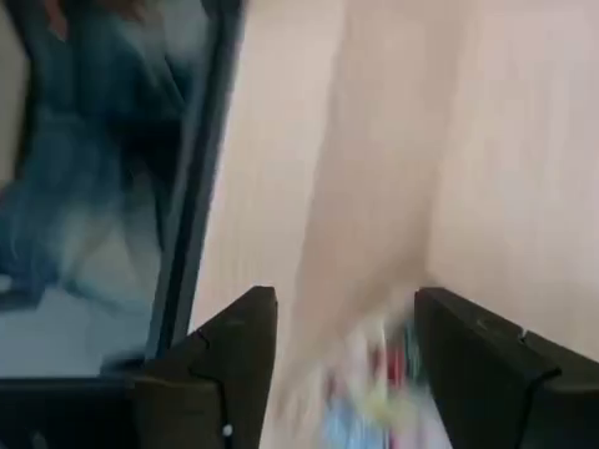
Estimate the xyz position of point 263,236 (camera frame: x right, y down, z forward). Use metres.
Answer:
(-0.014, 0.005, 0.160)

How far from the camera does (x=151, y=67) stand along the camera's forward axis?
493 mm

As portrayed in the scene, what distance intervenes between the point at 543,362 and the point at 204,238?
0.132 meters

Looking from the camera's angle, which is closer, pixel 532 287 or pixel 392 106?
pixel 532 287

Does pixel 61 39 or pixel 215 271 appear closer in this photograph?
pixel 215 271

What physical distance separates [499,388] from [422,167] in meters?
0.090

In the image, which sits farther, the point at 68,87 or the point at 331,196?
the point at 68,87

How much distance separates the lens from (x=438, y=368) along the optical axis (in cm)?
8.9

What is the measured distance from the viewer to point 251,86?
16.8cm

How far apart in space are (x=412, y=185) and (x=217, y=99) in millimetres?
89

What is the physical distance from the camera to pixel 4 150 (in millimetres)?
529

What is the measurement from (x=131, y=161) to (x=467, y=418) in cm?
50.1

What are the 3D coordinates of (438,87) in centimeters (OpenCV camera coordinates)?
(5.0, -4.9, 14.3)

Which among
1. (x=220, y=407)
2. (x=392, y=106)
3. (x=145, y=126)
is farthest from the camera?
(x=145, y=126)

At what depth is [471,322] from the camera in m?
0.078

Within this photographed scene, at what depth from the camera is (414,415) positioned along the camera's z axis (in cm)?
13.5

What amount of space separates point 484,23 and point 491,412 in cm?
12.9

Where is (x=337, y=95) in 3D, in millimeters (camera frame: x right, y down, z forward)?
(15, -50, 155)

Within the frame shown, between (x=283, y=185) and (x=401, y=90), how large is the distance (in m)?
0.056

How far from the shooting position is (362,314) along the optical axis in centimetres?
14.4

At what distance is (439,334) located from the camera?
8.8 cm

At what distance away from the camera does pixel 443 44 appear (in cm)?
14.4

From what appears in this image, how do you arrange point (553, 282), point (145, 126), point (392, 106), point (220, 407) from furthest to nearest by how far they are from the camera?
1. point (145, 126)
2. point (392, 106)
3. point (553, 282)
4. point (220, 407)
